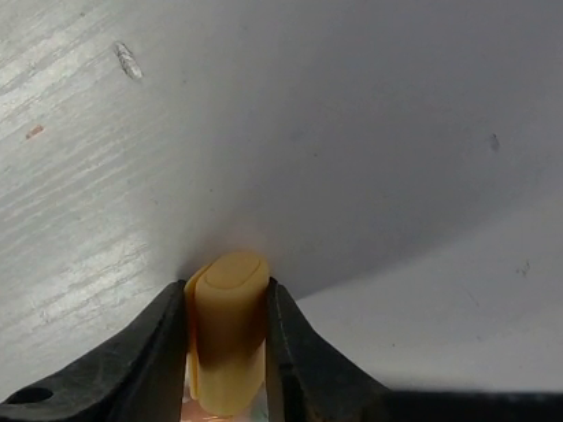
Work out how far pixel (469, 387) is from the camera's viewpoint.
Approximately 17.2 cm

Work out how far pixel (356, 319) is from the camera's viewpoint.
Approximately 15.8 cm

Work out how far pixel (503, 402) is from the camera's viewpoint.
Approximately 3.4 cm

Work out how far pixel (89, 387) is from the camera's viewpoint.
Approximately 7.6 cm

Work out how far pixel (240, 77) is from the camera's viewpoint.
Approximately 12.5 cm

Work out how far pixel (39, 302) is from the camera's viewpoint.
Approximately 14.8 cm

